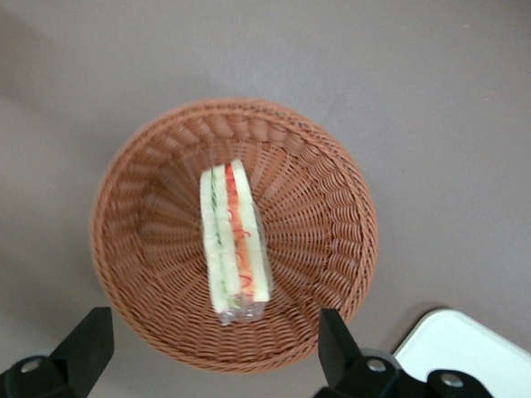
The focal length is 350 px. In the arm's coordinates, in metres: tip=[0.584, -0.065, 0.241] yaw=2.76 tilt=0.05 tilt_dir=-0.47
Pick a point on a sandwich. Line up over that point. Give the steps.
Sandwich: at (234, 242)
Going straight down, the gripper lands at: (238, 232)
Offset right in the picture ≈ -0.005 m
Offset up in the picture ≈ -0.007 m
Picture right, in the arm's axes = (cos(yaw), sin(yaw)) = (cos(2.76), sin(2.76)) = (-0.928, 0.372)
Picture up, in the arm's axes = (-sin(yaw), cos(yaw)) = (-0.372, -0.928)
Move = offset right * picture right + offset up * picture up = -0.005 * (-0.928, 0.372) + (-0.007) * (-0.372, -0.928) = (0.007, 0.005) m
Goal = tip + move = (0.584, -0.065) + (0.007, 0.005) = (0.591, -0.060) m
Distance to move = sqrt(0.007^2 + 0.005^2) = 0.009 m
Lined up before moving (within 0.02 m)? 0.009 < 0.02, so yes
